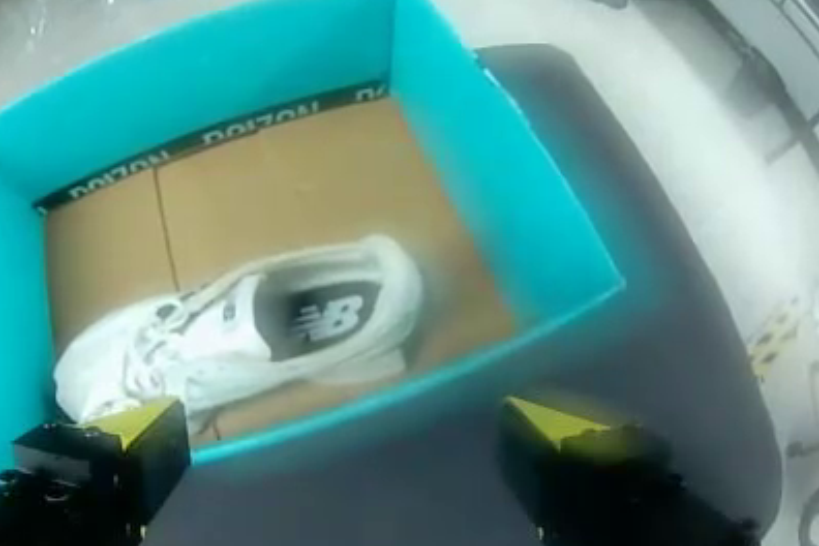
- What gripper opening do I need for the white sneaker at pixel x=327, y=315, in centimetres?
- The white sneaker at pixel x=327, y=315: about 7.4 centimetres.
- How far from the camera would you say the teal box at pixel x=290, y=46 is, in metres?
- Depth: 0.334 metres.
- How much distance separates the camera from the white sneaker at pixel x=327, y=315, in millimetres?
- Roughly 295 millimetres from the viewpoint.
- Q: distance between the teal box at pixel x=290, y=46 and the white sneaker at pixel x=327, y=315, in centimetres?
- Around 21.9 centimetres.
